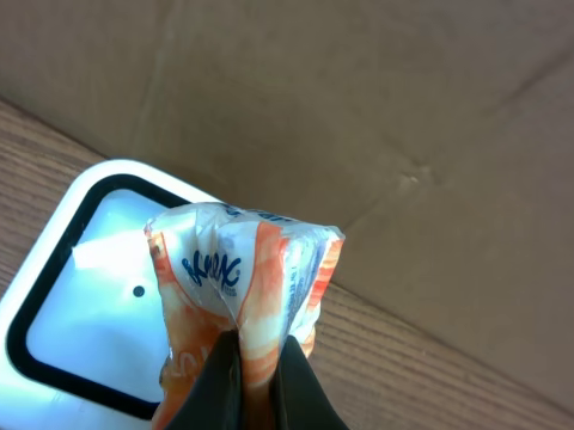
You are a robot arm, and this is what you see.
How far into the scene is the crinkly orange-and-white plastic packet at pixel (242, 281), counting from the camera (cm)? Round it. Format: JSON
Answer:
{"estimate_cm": 8}
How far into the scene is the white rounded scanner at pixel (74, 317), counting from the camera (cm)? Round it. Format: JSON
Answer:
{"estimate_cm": 14}
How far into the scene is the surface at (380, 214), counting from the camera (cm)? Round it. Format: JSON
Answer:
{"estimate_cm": 24}
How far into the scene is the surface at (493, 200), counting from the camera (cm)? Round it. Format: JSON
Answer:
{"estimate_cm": 21}
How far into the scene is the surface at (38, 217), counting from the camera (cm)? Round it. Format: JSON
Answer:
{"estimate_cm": 22}
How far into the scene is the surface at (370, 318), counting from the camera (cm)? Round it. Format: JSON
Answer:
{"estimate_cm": 30}
